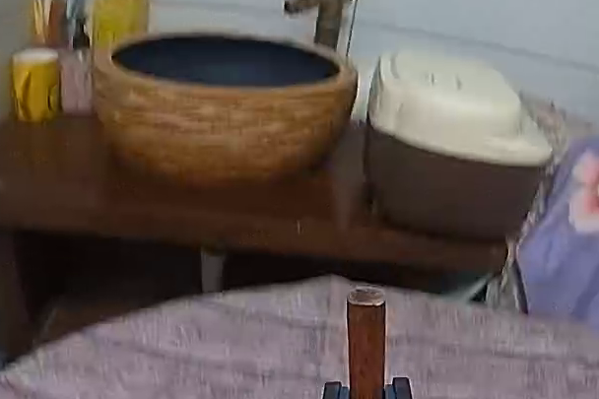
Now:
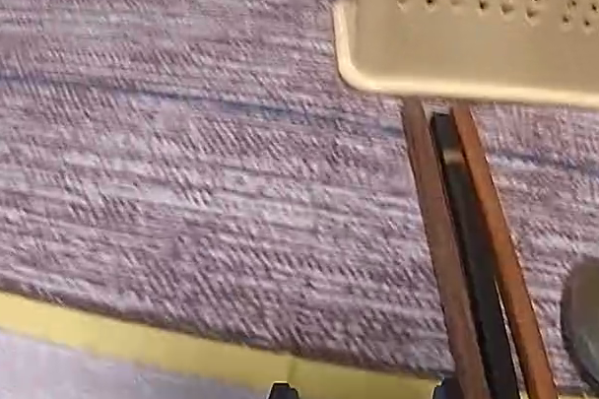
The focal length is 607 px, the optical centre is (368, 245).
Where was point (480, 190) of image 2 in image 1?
out of view
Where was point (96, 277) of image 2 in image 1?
out of view
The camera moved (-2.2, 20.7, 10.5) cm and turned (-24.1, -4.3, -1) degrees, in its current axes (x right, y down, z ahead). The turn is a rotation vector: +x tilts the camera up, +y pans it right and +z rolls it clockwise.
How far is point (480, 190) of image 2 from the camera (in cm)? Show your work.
Same point in image 1: out of view, so can't triangulate
Estimated depth ≈ 18.1 cm
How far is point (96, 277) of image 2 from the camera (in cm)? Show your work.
Same point in image 1: out of view, so can't triangulate
Estimated depth ≈ 15.2 cm
